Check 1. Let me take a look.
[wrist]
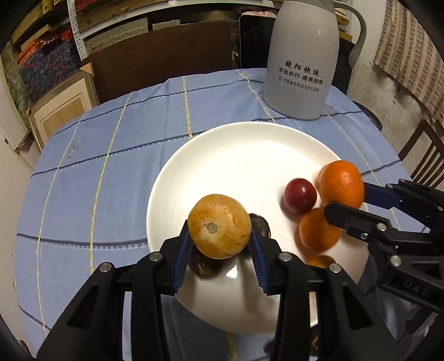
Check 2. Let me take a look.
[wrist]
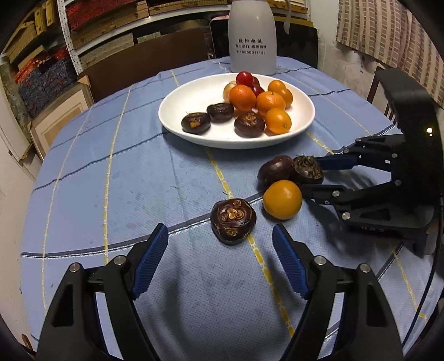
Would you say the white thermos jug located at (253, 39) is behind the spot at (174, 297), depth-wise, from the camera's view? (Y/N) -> Y
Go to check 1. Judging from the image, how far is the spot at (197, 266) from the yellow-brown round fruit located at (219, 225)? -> Best guess: 62 mm.
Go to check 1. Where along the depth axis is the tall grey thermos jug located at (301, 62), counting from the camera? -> I'd say 205 mm.
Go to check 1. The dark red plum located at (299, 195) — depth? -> 160 mm or so.
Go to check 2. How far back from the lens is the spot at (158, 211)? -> The camera is 179 mm from the spot at (158, 211).
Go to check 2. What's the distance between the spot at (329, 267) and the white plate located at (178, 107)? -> Approximately 309 mm.
